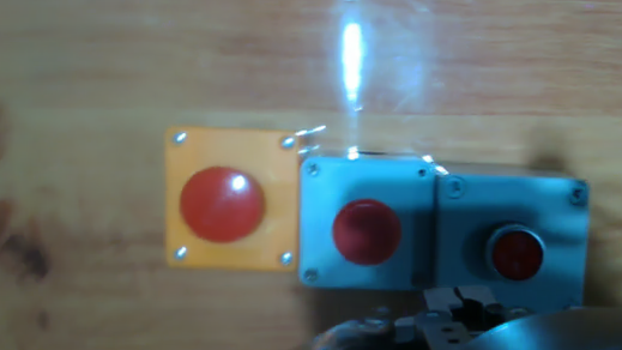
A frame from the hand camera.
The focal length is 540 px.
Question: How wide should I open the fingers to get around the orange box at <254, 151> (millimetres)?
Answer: Approximately 71 mm.

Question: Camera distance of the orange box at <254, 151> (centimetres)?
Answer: Approximately 29.1 cm.

